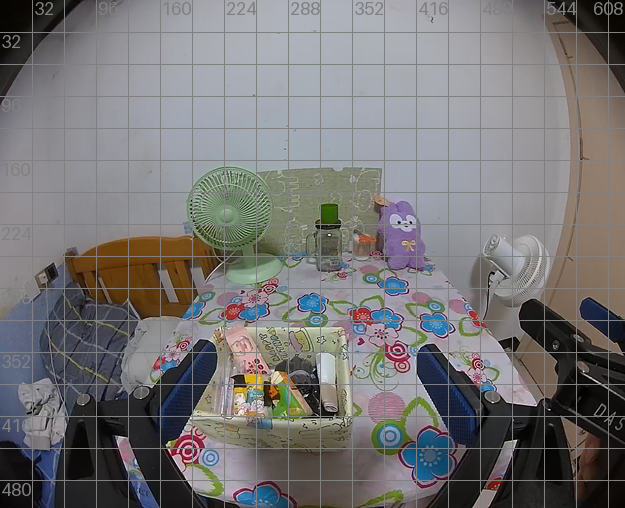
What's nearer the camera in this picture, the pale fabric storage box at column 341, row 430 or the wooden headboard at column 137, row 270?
The pale fabric storage box.

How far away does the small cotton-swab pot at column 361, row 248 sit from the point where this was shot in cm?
Roughly 73.7 centimetres.

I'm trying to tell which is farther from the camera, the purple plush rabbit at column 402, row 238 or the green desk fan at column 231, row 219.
The purple plush rabbit.

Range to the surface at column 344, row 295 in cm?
Roughly 59.2 centimetres.

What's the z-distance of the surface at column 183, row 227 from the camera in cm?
Roughly 76.7 centimetres.

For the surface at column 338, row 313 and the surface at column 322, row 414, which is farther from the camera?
The surface at column 338, row 313.

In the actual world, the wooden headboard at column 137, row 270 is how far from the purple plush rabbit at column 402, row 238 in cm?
Roughly 101.2 centimetres.

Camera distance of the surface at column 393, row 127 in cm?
Roughly 63.4 centimetres.

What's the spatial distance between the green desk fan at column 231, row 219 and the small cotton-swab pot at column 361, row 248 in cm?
Roughly 40.4 centimetres.

